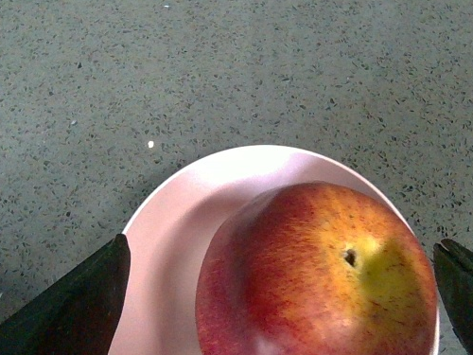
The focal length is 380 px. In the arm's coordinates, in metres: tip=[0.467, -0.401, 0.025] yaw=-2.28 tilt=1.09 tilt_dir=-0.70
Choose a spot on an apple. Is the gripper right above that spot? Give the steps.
Apple: at (316, 292)
Where the gripper would land: (276, 250)
Offset right in the picture ≈ 0.009 m
Offset up in the picture ≈ -0.012 m
Picture right, in the arm's axes = (cos(yaw), sin(yaw)) = (cos(-2.28), sin(-2.28)) = (-0.651, -0.759)
Picture up, in the arm's axes = (-sin(yaw), cos(yaw)) = (0.759, -0.651)
Move = offset right · picture right + offset up · picture up = 0.009 · (-0.651, -0.759) + (-0.012) · (0.759, -0.651) = (-0.015, 0.001) m
New position = tip + move = (0.467, -0.401) + (-0.015, 0.001) = (0.452, -0.400) m
Length of the move = √((-0.015)² + 0.001²) = 0.015 m
Lined up (within 0.02 m)? 0.015 < 0.02, so yes
